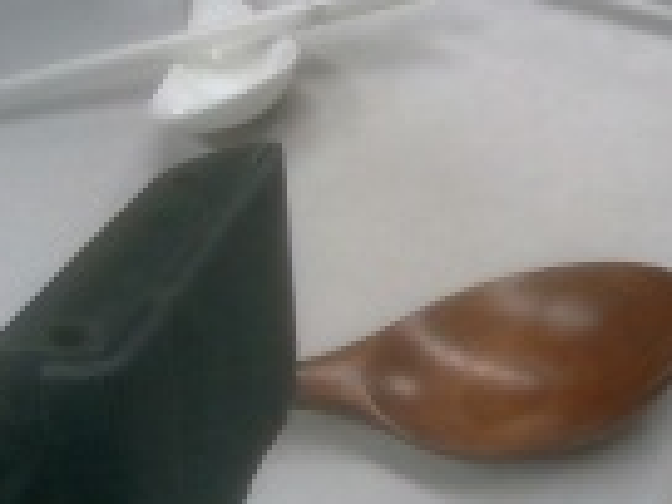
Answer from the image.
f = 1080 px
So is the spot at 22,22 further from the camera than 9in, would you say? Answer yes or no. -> yes
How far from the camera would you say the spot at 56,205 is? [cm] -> about 30.5cm
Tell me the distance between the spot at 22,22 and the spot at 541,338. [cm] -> about 25.4cm
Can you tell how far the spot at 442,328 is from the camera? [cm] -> about 20.8cm
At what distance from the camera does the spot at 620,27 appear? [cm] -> about 28.2cm
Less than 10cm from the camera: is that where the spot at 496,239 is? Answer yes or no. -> no
